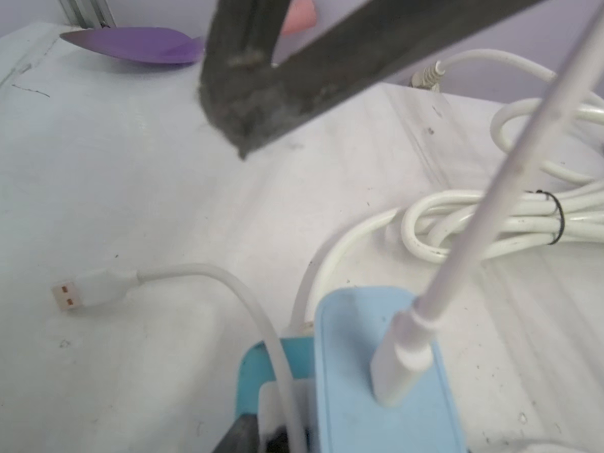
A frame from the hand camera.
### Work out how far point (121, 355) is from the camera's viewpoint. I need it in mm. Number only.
156

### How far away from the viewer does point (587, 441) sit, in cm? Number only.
11.7

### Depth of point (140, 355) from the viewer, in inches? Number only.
6.1

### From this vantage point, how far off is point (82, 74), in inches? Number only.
12.5

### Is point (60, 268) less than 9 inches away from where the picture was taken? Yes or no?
yes

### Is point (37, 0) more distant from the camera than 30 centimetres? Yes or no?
yes

